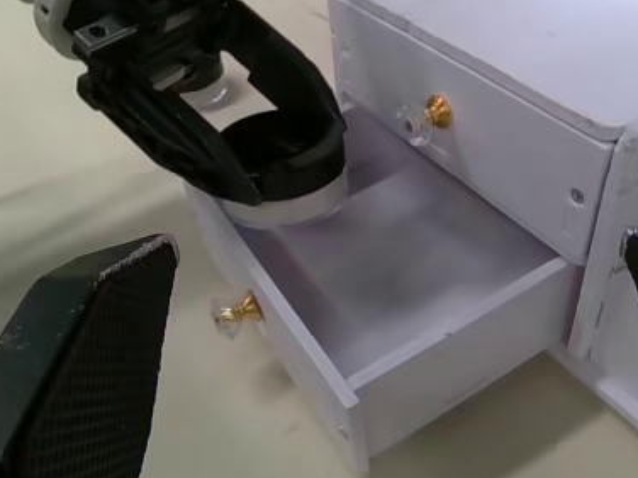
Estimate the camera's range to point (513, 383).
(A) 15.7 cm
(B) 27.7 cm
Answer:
(B) 27.7 cm
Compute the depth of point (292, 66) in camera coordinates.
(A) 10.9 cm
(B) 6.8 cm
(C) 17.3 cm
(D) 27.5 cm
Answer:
(D) 27.5 cm
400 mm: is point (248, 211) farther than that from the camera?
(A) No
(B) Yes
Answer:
(A) No
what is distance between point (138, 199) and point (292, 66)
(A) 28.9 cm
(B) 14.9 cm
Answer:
(B) 14.9 cm
